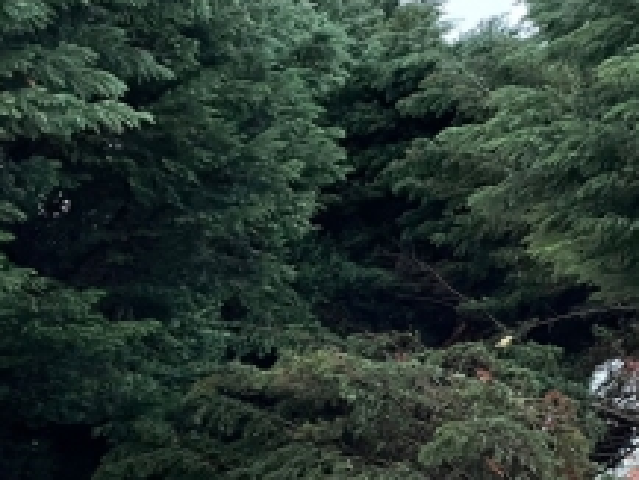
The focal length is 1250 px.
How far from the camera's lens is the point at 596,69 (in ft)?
31.1

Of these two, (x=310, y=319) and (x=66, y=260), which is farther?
(x=310, y=319)

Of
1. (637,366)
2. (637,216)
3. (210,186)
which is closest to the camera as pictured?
(637,216)

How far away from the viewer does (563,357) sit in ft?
48.7

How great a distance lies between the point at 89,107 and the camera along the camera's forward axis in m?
8.43

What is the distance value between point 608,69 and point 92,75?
3.54 m

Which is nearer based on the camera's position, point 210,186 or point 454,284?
point 210,186

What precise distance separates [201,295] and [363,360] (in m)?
2.19

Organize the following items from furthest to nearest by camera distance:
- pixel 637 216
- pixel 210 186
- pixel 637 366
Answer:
pixel 637 366, pixel 210 186, pixel 637 216

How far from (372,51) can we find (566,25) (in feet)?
20.1

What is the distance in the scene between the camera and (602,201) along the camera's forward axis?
9332mm

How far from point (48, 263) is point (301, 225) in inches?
104

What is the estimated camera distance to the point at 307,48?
13914 mm

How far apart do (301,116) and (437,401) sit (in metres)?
3.32

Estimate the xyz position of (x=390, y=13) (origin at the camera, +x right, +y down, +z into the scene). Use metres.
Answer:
(1.09, -3.38, 19.08)

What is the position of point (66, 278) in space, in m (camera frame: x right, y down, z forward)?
(-2.28, 0.37, 11.72)

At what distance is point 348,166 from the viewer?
48.1ft

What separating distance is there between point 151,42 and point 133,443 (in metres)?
3.75

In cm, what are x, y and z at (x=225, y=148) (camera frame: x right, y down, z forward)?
(-79, -77, 1093)

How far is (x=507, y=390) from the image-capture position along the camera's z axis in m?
10.8

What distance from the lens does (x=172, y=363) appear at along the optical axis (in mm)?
12231

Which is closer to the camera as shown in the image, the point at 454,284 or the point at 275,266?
the point at 275,266

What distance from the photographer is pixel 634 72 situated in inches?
335
